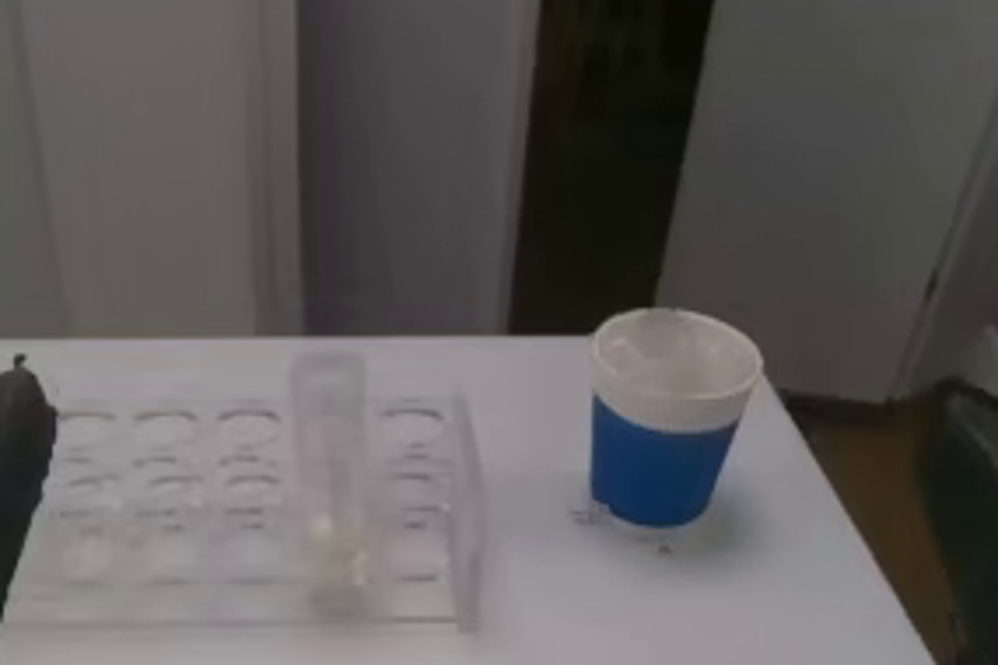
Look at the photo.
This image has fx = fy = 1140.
object length the blue-and-white paper cup (centimeters): 10.2
width of the blue-and-white paper cup in scene (centimeters): 6.5
the blue-and-white paper cup distance to camera (centimeters): 51.5
